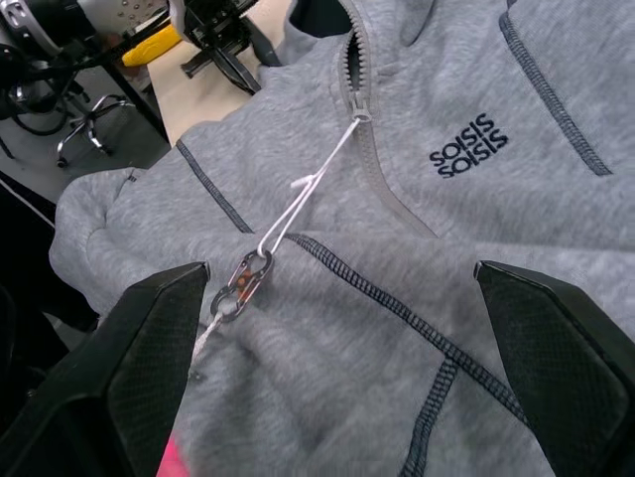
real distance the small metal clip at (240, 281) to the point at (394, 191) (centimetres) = 7.8
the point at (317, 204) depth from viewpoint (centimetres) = 18.1
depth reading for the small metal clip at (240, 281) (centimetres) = 14.5
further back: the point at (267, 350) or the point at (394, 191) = point at (394, 191)
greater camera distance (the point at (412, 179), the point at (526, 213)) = point at (412, 179)
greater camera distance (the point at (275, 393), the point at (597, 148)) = point at (597, 148)
